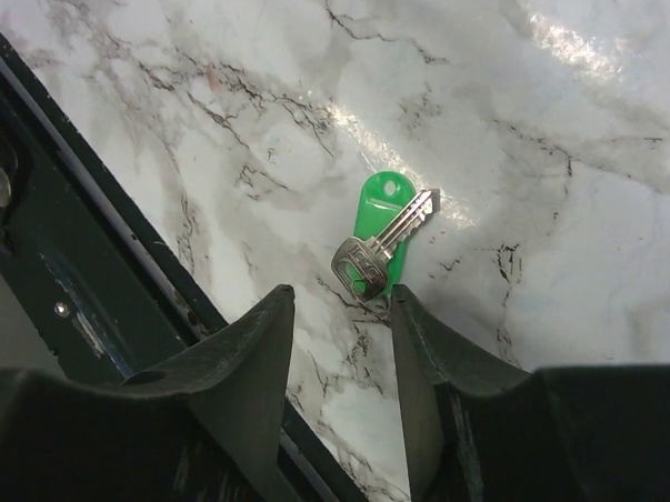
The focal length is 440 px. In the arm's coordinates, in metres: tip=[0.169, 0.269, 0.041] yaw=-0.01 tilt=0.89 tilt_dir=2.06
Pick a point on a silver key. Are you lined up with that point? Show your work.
Silver key: pixel (359, 257)
Spot straight below the gripper: (375, 281)
Error right in the image ≈ -0.007 m
Error up in the image ≈ 0.009 m
Image right, in the arm's axes = (cos(yaw), sin(yaw)) = (cos(-0.01), sin(-0.01)) = (1.000, -0.010)
Image up, in the arm's axes = (-sin(yaw), cos(yaw)) = (0.010, 1.000)
Move = error right × image right + error up × image up = -0.007 × (1.000, -0.010) + 0.009 × (0.010, 1.000) = (-0.007, 0.009) m
Target = tip + move = (0.169, 0.269) + (-0.007, 0.009) = (0.162, 0.278) m
Distance to move = √((-0.007)² + 0.009²) = 0.011 m
Lined up (within 0.02 m)? 0.011 < 0.02, so yes
